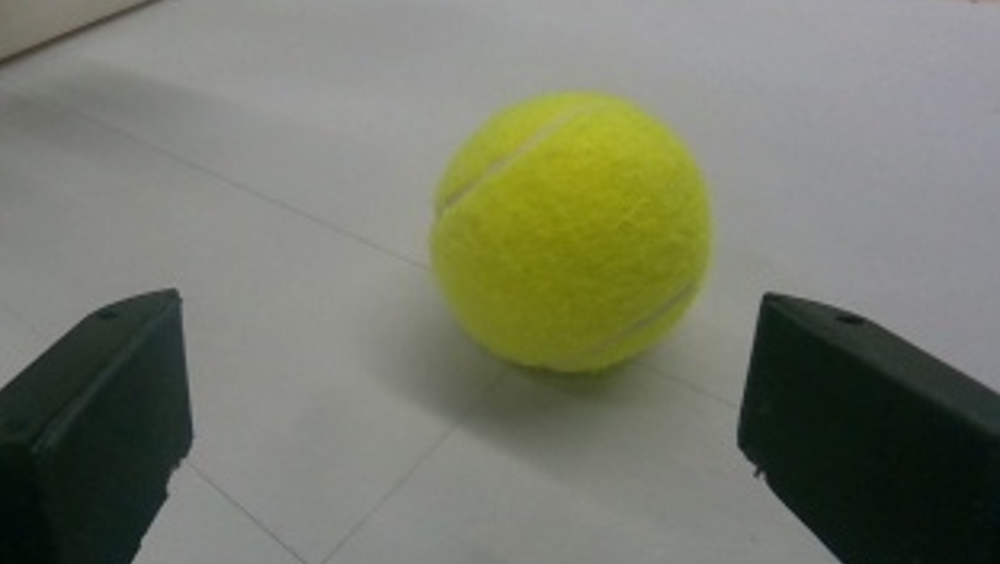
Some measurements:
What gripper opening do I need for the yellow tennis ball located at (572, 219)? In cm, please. Approx. 6.0 centimeters
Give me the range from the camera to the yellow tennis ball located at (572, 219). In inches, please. Approx. 5.6 inches
